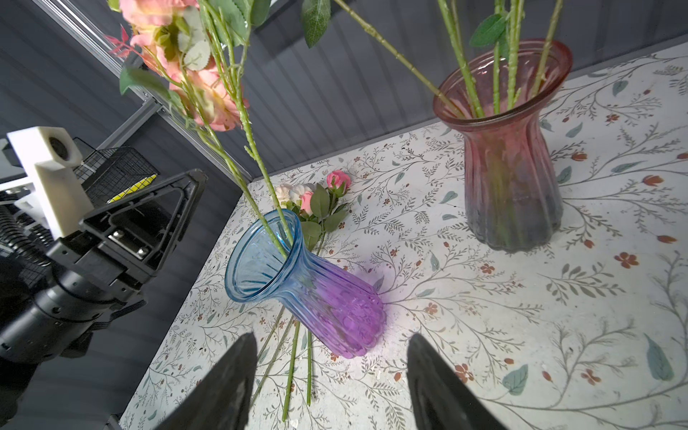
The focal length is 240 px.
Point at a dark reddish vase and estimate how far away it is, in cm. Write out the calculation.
Pixel: (512, 187)
Edge pixels: (492, 247), (504, 58)
Size in the image = √((504 - 492)² + (247 - 58)²) = 189 px
True size ≈ 20.8 cm
Distance from the camera = focal length · true size / size in the image = 240 · 20.8 / 189 = 26.4 cm
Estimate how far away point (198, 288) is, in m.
0.713
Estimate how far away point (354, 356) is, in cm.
33.5
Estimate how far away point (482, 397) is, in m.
0.260
